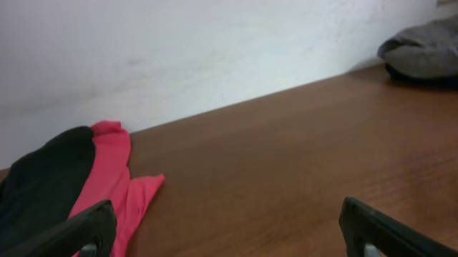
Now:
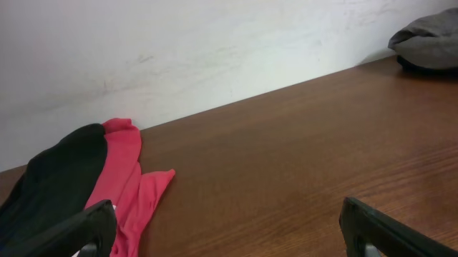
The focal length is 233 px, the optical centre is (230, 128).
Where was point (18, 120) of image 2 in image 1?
[0, 121]
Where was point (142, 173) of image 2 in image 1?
[131, 178]
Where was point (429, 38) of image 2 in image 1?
[415, 47]
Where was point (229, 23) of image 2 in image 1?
[222, 28]
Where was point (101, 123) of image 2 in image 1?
[90, 126]
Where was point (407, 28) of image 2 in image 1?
[395, 37]
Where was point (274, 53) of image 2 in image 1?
[266, 58]
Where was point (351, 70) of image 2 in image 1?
[341, 77]
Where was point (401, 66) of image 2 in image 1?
[389, 74]
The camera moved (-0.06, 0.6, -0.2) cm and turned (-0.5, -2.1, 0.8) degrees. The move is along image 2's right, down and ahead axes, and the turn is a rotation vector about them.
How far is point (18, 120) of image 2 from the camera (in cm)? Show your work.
In image 1: (0, 121)
Lens distortion: small
Without the rotation = (0, 121) rotated by (0.5, 2.1, -0.8) degrees = (16, 122)
Shift in x = 16 − 18 = -2 px, too small to triangulate
Estimated depth ≈ 53.8 cm
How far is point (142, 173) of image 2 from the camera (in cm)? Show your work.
In image 1: (131, 178)
Lens distortion: small
Without the rotation = (131, 178) rotated by (0.5, 2.1, -0.8) degrees = (142, 176)
Shift in y = 176 − 173 = 3 px, too small to triangulate
Estimated depth ≈ 44.1 cm
